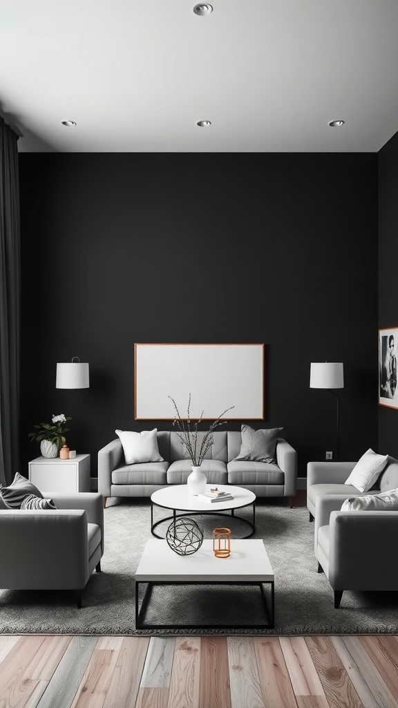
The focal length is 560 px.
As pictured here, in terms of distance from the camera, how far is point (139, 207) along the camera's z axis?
6.68m

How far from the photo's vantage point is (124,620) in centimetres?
331

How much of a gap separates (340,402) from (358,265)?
5.38ft

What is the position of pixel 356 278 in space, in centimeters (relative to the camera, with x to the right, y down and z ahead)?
(187, -89, 666)

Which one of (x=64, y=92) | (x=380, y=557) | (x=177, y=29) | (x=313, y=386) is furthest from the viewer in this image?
(x=313, y=386)

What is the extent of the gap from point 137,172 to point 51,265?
4.96ft

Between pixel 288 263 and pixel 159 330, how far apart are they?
5.71ft

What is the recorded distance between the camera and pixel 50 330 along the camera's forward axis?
6668mm

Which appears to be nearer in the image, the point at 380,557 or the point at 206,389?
the point at 380,557

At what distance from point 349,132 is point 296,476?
12.3 ft

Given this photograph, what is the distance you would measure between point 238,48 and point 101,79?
1261 millimetres

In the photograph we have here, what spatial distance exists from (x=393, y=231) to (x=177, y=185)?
253 centimetres

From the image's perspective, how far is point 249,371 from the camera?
261 inches

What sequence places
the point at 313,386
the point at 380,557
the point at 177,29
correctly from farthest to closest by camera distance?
1. the point at 313,386
2. the point at 177,29
3. the point at 380,557

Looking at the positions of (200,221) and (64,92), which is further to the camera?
(200,221)

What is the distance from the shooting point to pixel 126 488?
5.70 m

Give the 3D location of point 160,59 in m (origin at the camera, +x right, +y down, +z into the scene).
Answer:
(-0.31, -2.35, 4.47)

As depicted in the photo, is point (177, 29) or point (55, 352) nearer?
point (177, 29)

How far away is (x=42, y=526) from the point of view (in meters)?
3.39

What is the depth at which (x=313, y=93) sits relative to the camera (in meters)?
5.07

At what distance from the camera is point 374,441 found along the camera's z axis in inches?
262

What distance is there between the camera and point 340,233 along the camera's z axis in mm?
6660

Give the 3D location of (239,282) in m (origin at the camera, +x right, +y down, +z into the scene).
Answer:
(0.48, -0.85, 6.68)
